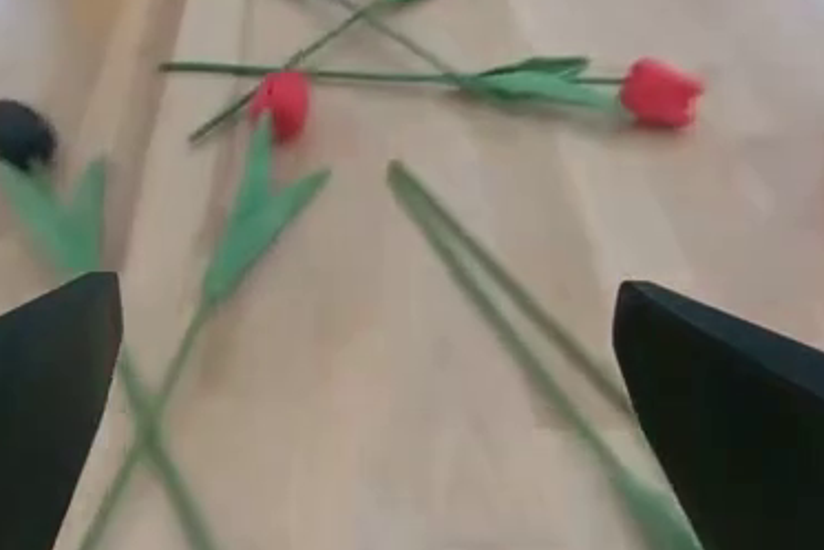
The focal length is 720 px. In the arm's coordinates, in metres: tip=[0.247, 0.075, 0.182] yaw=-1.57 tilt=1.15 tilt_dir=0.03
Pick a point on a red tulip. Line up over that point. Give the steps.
Red tulip: at (659, 96)
Going straight down, the gripper lands: below the image
Gap right in the image ≈ 0.183 m
Gap up in the image ≈ 0.265 m
Image right, in the arm's axes = (cos(yaw), sin(yaw)) = (cos(-1.57), sin(-1.57)) = (0.001, -1.000)
Image up, in the arm's axes = (-sin(yaw), cos(yaw)) = (1.000, 0.001)
Move = gap right * image right + gap up * image up = 0.183 * (0.001, -1.000) + 0.265 * (1.000, 0.001) = (0.265, -0.183) m
Target = tip + move = (0.247, 0.075) + (0.265, -0.183) = (0.512, -0.108) m
Distance to move = sqrt(0.265^2 + (-0.183)^2) = 0.322 m
Lined up before moving (within 0.02 m)? 0.322 >= 0.02, so no
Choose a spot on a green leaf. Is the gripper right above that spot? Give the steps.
Green leaf: at (261, 226)
Going straight down, the gripper lands: below the image
Gap right in the image ≈ -0.044 m
Gap up in the image ≈ 0.175 m
Image right, in the arm's axes = (cos(yaw), sin(yaw)) = (cos(-1.57), sin(-1.57)) = (0.001, -1.000)
Image up, in the arm's axes = (-sin(yaw), cos(yaw)) = (1.000, 0.001)
Move = gap right * image right + gap up * image up = -0.044 * (0.001, -1.000) + 0.175 * (1.000, 0.001) = (0.175, 0.044) m
Target = tip + move = (0.247, 0.075) + (0.175, 0.044) = (0.422, 0.119) m
Distance to move = sqrt(0.175^2 + 0.044^2) = 0.180 m
Lined up (within 0.02 m)? 0.180 >= 0.02, so no
